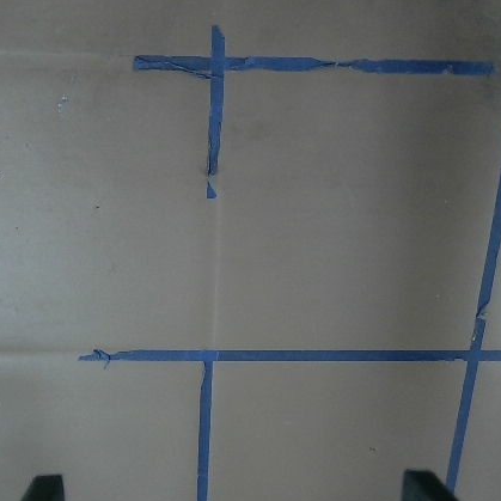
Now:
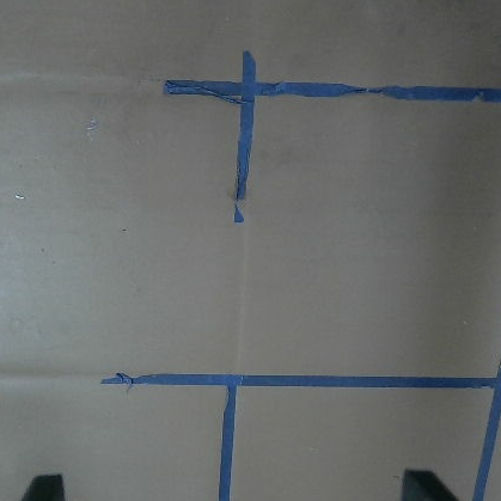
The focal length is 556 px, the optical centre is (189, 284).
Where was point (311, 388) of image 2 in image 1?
[286, 362]
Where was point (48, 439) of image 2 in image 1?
[28, 416]
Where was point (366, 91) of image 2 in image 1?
[335, 65]
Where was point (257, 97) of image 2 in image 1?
[227, 72]
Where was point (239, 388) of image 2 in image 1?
[215, 363]
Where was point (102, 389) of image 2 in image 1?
[79, 365]
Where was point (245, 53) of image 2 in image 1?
[214, 27]
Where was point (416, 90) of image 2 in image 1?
[386, 63]
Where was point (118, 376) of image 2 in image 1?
[96, 352]
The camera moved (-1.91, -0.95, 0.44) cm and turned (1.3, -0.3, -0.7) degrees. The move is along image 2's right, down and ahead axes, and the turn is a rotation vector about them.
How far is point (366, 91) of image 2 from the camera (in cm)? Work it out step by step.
Match in image 1: (335, 65)
Lens distortion: small
Without the rotation = (335, 65) rotated by (-1.3, 0.3, 0.7) degrees = (339, 81)
Parallax in x = 339 - 366 = -27 px
Pixels from centre = 339 - 189 = 150 px
Depth = (focal length · move right - pixels from centre · move ahead) / parallax = (556 · (-1.91) - 150 · 0.44) / (-27) = (-1061.96 - 66) / (-27) = -1127.96 / (-27) = 41.8 cm
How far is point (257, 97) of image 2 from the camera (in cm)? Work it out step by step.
Match in image 1: (227, 72)
Lens distortion: small
Without the rotation = (227, 72) rotated by (-1.3, 0.3, 0.7) degrees = (232, 87)
Parallax in x = 232 - 257 = -25 px
Pixels from centre = 232 - 189 = 43 px
Depth = (focal length · move right - pixels from centre · move ahead) / parallax = (556 · (-1.91) - 43 · 0.44) / (-25) = (-1061.96 - 18.92) / (-25) = -1080.88 / (-25) = 43.2 cm
